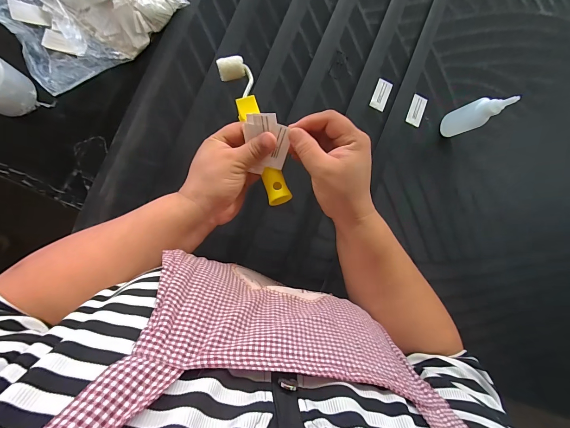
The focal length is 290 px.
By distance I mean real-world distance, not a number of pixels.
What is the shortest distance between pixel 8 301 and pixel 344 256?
0.326 m

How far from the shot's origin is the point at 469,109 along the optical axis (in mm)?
451

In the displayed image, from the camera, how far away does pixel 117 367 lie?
16.7 cm

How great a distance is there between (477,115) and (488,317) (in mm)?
345

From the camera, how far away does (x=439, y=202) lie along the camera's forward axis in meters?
0.510

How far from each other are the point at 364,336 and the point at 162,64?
18.18 inches

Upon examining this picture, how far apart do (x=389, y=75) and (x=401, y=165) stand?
15.2 centimetres

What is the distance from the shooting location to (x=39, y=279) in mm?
266

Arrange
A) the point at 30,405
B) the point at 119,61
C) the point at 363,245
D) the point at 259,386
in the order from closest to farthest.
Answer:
the point at 30,405, the point at 259,386, the point at 363,245, the point at 119,61

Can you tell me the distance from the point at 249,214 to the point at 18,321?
28.0 centimetres

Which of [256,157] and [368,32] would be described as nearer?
[256,157]

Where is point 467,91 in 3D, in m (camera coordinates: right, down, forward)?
(0.326, -0.219, 0.520)

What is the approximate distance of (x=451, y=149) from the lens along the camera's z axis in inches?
20.62

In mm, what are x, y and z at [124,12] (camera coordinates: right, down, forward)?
(-220, -275, 398)

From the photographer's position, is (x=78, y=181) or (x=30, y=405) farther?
(x=78, y=181)

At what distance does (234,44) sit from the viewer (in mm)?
454

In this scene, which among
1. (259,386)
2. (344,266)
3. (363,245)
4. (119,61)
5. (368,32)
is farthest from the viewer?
(368,32)

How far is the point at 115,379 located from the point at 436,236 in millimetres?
500

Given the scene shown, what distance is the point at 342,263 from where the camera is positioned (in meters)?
0.356

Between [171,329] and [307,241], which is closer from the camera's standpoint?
[171,329]

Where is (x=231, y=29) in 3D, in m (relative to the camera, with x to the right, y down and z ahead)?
(-0.084, -0.289, 0.454)

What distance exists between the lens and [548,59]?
0.579 metres

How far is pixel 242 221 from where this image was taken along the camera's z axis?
447 mm
